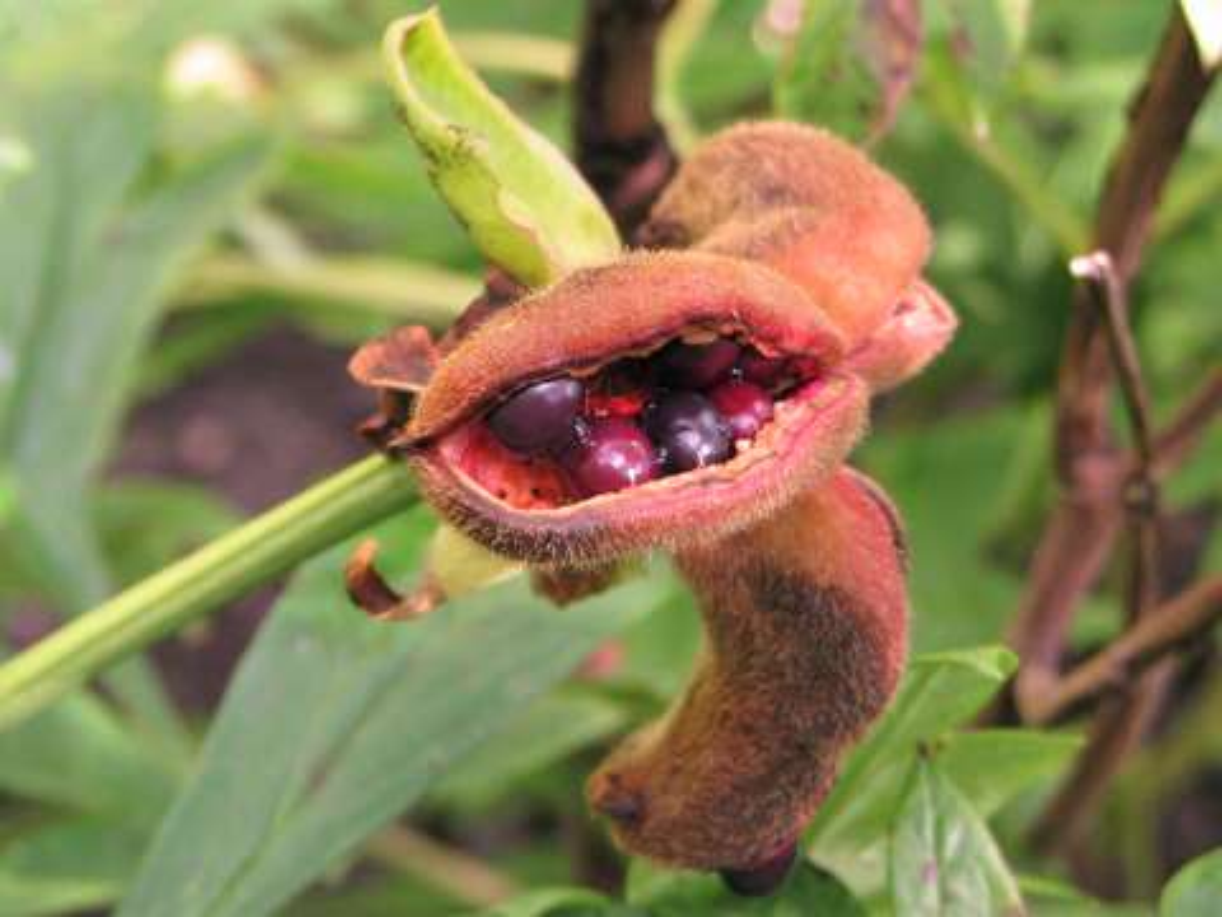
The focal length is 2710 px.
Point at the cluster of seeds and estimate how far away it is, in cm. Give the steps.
Position in the image: (645, 413)
Edges: (500, 441), (787, 375)
Span in pixels = sqrt((787 - 500)^2 + (441 - 375)^2) = 294 px
Actual span ≈ 2.4 cm
Depth = focal length * actual span / span in pixels = 2710 * 2.4 / 294 = 22.1 cm
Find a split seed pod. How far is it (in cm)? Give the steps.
Position in the image: (724, 520)
Edges: (714, 138), (719, 867)
Span in pixels = sqrt((719 - 714)^2 + (867 - 138)^2) = 729 px
Actual span ≈ 6.1 cm
Depth = focal length * actual span / span in pixels = 2710 * 6.1 / 729 = 22.7 cm
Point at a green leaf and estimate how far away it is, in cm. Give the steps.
Position in the image: (902, 739)
Edges: (818, 852), (983, 648)
Span in pixels = sqrt((983 - 818)^2 + (852 - 648)^2) = 262 px
Actual span ≈ 2.4 cm
Depth = focal length * actual span / span in pixels = 2710 * 2.4 / 262 = 24.8 cm
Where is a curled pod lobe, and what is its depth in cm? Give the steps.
Position in the image: (767, 683)
Edges: (665, 862), (874, 490)
Span in pixels = sqrt((874 - 665)^2 + (862 - 490)^2) = 427 px
Actual span ≈ 3.6 cm
Depth = focal length * actual span / span in pixels = 2710 * 3.6 / 427 = 22.8 cm
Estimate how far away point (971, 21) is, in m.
0.27
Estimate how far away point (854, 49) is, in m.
0.27
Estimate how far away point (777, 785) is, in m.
0.23
